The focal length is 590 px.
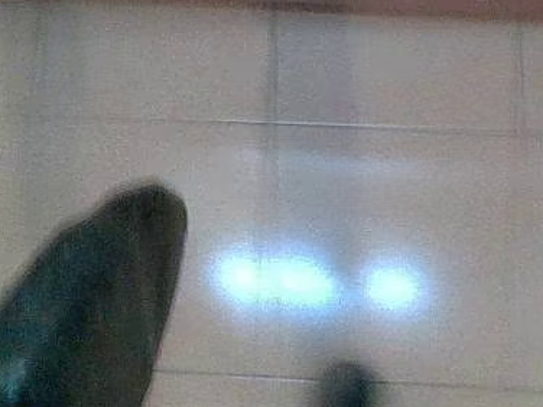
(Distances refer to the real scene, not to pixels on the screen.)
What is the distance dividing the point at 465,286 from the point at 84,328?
0.646 m

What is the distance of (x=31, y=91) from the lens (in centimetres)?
72.7

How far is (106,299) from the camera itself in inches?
2.77

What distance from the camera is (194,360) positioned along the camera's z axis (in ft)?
2.262

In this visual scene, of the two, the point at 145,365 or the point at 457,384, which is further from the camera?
the point at 457,384

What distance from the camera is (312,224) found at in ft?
2.245

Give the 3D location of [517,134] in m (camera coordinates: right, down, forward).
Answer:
(0.291, -0.081, 0.664)

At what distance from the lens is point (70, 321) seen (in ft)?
0.213

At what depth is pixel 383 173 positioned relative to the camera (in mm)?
679

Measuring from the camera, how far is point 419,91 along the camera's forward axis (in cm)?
68.0

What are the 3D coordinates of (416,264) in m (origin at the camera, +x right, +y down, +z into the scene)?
(0.169, 0.071, 0.668)

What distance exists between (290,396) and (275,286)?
0.414 feet

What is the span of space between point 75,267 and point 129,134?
66.4cm

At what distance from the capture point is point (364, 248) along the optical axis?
0.675 m

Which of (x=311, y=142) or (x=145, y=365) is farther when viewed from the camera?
(x=311, y=142)

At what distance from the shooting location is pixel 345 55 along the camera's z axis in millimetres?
692

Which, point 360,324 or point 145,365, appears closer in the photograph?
point 145,365

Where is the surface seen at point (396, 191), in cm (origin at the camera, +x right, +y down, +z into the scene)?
(14.7, -1.5, 67.6)

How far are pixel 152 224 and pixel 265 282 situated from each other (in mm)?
605

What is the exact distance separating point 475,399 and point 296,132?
1.219 feet

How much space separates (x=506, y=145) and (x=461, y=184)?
2.80 inches
